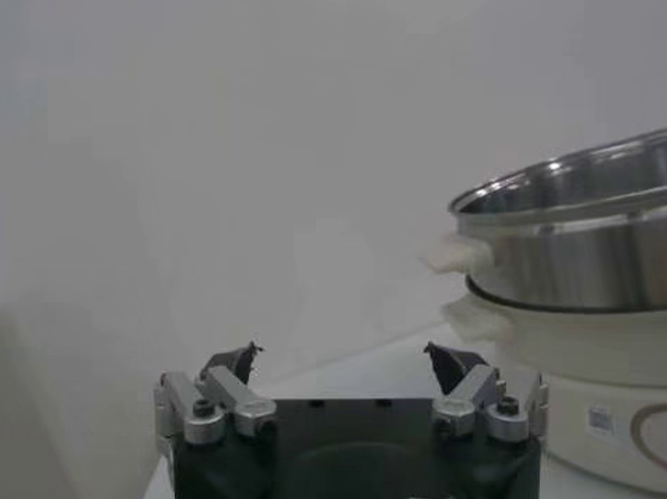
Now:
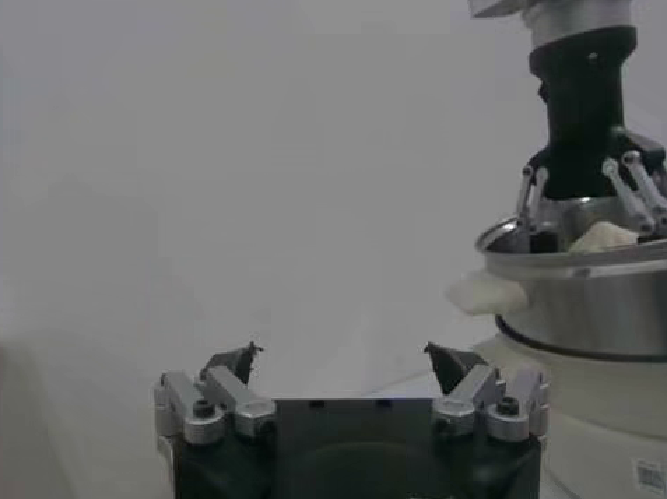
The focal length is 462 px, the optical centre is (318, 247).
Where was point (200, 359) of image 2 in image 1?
[182, 324]
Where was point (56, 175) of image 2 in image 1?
[32, 139]
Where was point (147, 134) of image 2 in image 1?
[125, 98]
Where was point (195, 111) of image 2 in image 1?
[174, 74]
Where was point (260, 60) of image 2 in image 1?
[240, 24]
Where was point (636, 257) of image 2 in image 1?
[596, 213]
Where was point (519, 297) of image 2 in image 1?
[487, 255]
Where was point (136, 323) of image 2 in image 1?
[117, 289]
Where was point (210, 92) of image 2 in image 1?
[189, 56]
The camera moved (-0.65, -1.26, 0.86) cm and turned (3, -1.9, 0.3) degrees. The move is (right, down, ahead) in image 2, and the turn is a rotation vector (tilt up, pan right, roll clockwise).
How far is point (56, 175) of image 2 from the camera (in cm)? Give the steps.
Same point in image 1: (32, 139)
Lens distortion: small
Without the rotation = (32, 139) rotated by (-3, 1.9, -0.3) degrees = (55, 167)
Parallax in y = 167 - 175 = -8 px, too small to triangulate
Depth: about 60.2 cm
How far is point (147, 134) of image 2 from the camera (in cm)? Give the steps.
Same point in image 1: (125, 98)
Lens distortion: small
Without the rotation = (125, 98) rotated by (-3, 1.9, -0.3) degrees = (145, 127)
Parallax in y = 127 - 134 = -7 px, too small to triangulate
Depth: about 60.8 cm
